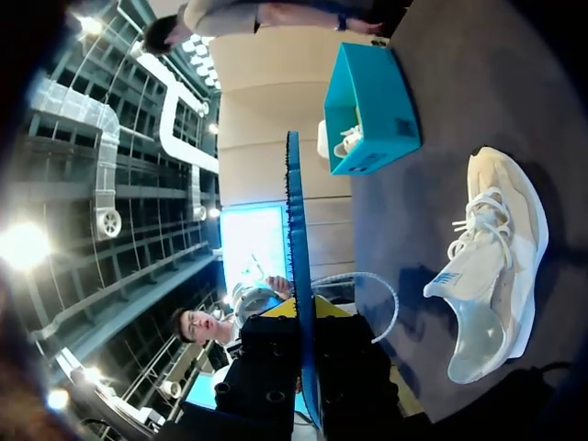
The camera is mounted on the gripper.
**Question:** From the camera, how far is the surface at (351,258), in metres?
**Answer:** 2.119 metres.

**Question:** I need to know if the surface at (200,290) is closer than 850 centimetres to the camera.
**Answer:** Yes.

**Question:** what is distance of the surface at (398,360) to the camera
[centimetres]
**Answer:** The depth is 45.3 centimetres.

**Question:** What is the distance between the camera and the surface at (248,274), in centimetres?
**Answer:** Looks like 188.5 centimetres.

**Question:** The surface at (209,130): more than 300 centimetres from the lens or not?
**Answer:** Yes.

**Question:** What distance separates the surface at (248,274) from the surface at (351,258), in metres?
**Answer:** ~1.132 metres

